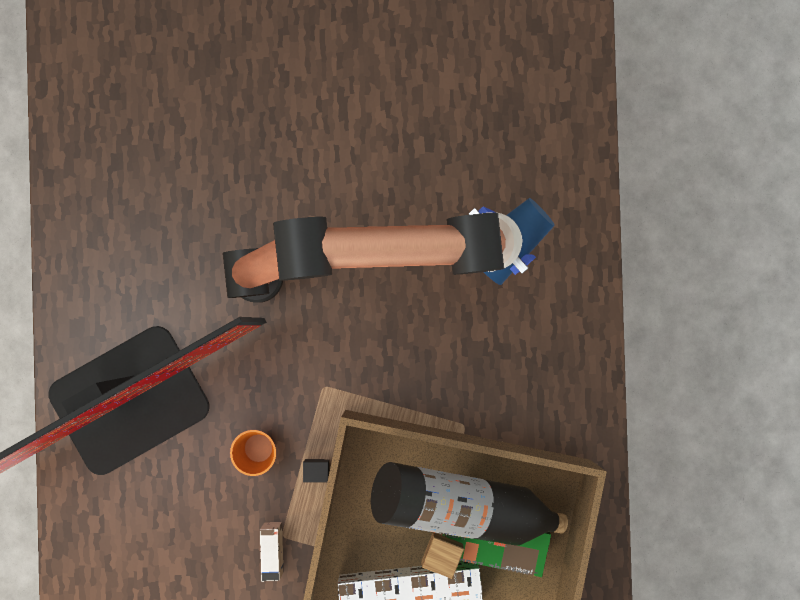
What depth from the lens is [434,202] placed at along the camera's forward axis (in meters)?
2.141

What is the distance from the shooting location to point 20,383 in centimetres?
292.1

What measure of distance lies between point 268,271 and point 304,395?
490 millimetres

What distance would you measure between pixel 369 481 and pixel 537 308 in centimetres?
38.6

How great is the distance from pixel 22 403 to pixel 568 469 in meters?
1.441

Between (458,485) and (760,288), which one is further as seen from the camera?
(760,288)

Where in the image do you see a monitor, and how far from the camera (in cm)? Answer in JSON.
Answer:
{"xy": [140, 412], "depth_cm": 212.4}

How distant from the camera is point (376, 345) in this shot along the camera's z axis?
2137mm

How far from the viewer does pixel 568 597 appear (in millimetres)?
2009

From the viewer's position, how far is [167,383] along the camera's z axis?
6.972 ft

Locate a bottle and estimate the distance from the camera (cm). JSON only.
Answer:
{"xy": [460, 505], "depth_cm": 190.0}

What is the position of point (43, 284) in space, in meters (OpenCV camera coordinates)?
(-0.572, -0.025, 2.138)

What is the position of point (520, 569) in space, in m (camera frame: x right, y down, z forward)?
(0.184, 0.412, 2.033)

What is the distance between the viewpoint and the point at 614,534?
2131 mm

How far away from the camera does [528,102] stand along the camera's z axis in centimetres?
214.4

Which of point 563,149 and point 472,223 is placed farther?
point 563,149

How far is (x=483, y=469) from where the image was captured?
213.0 centimetres

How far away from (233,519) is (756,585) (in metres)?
1.336

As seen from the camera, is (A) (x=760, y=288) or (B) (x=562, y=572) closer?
(B) (x=562, y=572)
